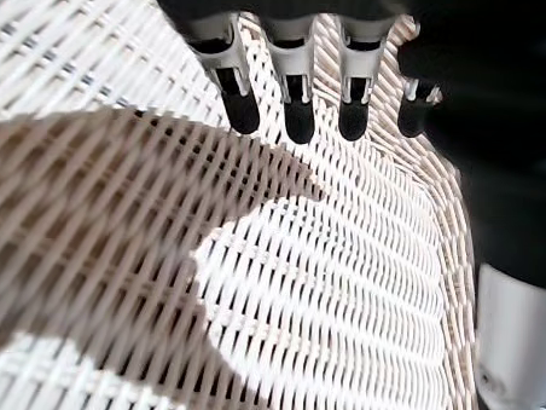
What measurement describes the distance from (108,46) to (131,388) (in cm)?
10.8

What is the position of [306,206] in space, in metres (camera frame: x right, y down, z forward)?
(0.015, 0.001, 0.171)

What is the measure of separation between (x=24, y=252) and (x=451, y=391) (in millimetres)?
194

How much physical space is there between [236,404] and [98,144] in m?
0.089

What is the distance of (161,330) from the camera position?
0.356ft

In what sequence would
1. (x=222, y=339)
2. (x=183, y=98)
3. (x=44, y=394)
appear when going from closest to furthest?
(x=44, y=394), (x=222, y=339), (x=183, y=98)

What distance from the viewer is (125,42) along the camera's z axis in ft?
0.462

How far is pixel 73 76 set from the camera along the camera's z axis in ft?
0.405

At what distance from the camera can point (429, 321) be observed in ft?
0.640

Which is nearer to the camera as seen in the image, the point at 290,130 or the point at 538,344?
the point at 538,344

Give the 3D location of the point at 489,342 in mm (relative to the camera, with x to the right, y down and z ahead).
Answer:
(41, 26, 66)

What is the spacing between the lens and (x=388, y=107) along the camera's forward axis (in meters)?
0.223

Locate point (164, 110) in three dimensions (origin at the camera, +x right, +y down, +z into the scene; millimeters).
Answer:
(-37, -33, 140)

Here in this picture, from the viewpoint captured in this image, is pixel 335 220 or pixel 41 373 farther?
pixel 335 220

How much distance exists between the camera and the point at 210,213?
5.39 inches

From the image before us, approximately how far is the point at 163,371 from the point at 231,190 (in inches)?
2.68

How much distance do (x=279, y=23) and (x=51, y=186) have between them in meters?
0.073

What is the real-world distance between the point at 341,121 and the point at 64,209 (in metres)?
0.094

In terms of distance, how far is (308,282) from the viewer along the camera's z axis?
153mm

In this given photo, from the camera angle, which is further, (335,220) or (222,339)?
(335,220)

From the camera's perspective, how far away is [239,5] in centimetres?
7.4

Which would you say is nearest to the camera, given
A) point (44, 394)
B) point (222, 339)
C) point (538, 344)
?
point (538, 344)

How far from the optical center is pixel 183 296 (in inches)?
4.58
